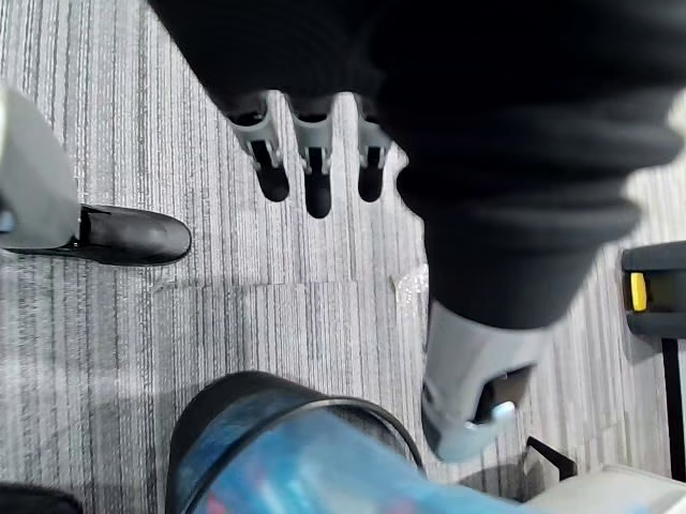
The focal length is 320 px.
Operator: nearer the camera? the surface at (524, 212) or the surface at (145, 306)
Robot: surface at (524, 212)
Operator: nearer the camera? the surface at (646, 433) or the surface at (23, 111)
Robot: surface at (23, 111)
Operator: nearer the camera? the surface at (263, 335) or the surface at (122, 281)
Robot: surface at (122, 281)
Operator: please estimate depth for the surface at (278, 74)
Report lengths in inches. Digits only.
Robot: 2.4
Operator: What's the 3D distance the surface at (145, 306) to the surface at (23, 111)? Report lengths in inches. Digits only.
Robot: 11.3
